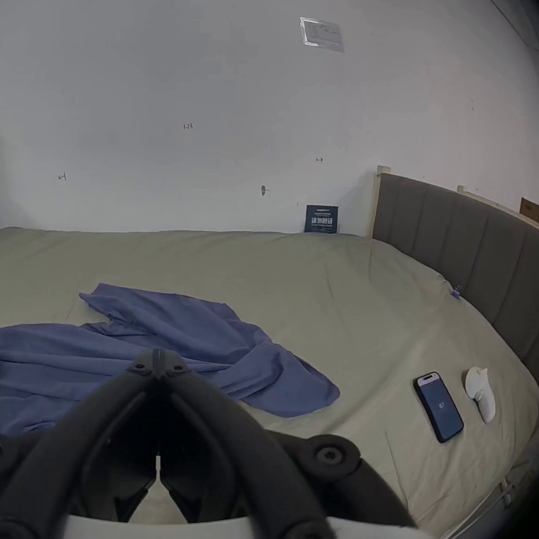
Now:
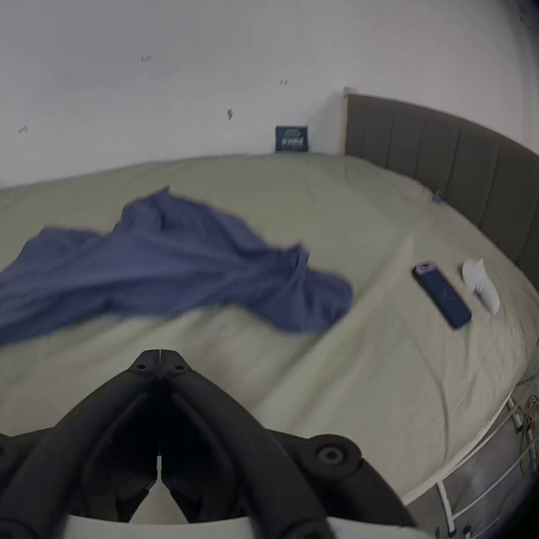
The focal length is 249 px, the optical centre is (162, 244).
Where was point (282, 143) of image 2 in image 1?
[311, 223]
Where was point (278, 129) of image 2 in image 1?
[309, 208]
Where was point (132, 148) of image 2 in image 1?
[164, 213]
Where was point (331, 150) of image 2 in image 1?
[359, 232]
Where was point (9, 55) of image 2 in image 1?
[57, 101]
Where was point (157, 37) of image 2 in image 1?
[200, 105]
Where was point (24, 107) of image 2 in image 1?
[66, 156]
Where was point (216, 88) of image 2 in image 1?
[252, 163]
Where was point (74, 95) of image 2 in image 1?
[115, 153]
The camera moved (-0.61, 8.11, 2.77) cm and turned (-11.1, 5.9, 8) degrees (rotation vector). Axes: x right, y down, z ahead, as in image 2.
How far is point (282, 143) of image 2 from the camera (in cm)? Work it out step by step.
Match in image 1: (311, 223)
Lens distortion: too large to triangulate
Estimated depth ≈ 105.2 cm
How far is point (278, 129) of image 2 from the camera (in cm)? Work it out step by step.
Match in image 1: (309, 208)
Lens distortion: too large to triangulate
Estimated depth ≈ 101.9 cm
